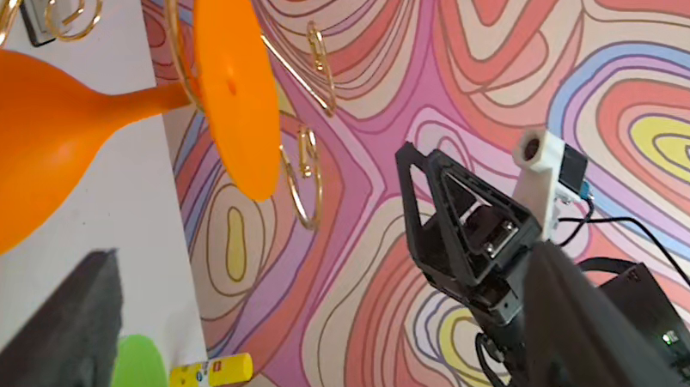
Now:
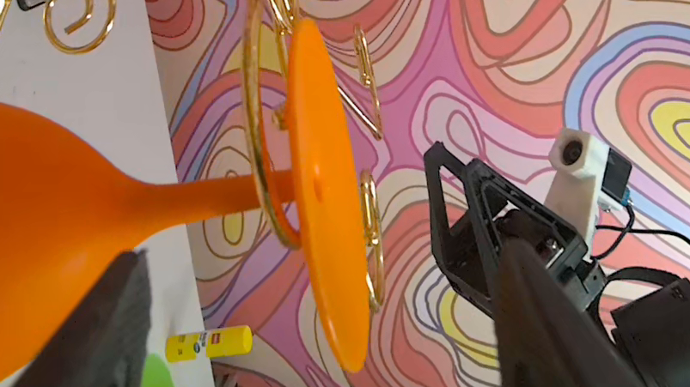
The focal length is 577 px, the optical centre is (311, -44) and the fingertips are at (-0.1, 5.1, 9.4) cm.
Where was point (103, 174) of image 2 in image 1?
[75, 91]
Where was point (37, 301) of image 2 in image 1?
[34, 181]
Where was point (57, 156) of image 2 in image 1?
[39, 80]
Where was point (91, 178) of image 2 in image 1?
[66, 94]
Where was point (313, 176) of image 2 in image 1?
[225, 75]
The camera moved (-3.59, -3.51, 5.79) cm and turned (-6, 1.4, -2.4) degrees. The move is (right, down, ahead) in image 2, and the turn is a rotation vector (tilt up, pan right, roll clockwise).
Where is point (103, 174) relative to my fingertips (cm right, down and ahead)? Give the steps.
Match in image 1: (75, 91)
Lens distortion: small
Without the rotation = (75, 91) rotated by (6, -1.4, 2.4) degrees = (59, 20)
Disparity in y = 20 − 174 = -154 px
Pixels from centre = 20 − (-44) = 64 px
Depth = (focal length × move down − pixels from centre × move ahead) ÷ disparity = (577 × (-3.51) − 64 × 5.79) ÷ (-154) = (-2025.27 − 370.56) ÷ (-154) = -2395.83 ÷ (-154) = 15.6 cm
Right of the camera ≈ -5.6 cm
Down from the camera ≈ 5.5 cm
From the fingertips = (right, down, depth) − fingertips = (-5.6, 5.5, 15.6) − (-0.1, 5.1, 9.4) = (-5.5, 0.4, 6.2) cm
Between the fingers? no
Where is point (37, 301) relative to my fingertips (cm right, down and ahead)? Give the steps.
Match in image 1: (34, 181)
Lens distortion: small
Without the rotation = (34, 181) rotated by (6, -1.4, 2.4) degrees = (18, 104)
Disparity in y = 104 − 301 = -197 px
Pixels from centre = 104 − (-44) = 148 px
Depth = (focal length × move down − pixels from centre × move ahead) ÷ disparity = (577 × (-3.51) − 148 × 5.79) ÷ (-197) = (-2025.27 − 856.92) ÷ (-197) = -2882.19 ÷ (-197) = 14.6 cm
Right of the camera ≈ -7.0 cm
Down from the camera ≈ 8.1 cm
From the fingertips = (right, down, depth) − fingertips = (-7.0, 8.1, 14.6) − (-0.1, 5.1, 9.4) = (-6.9, 3.0, 5.2) cm
Between the fingers? no
